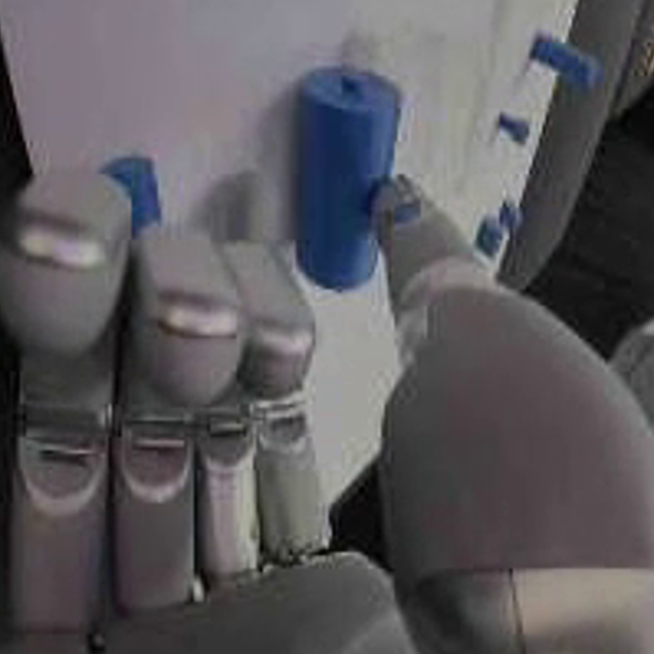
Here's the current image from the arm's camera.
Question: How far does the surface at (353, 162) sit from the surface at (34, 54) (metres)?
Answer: 0.088m.

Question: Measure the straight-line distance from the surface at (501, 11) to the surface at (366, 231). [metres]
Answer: 0.145m.

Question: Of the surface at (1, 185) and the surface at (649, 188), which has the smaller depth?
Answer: The surface at (1, 185).

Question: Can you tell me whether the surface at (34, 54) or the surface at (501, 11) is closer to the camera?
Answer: The surface at (34, 54).

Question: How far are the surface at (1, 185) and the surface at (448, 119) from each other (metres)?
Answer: 0.198m.

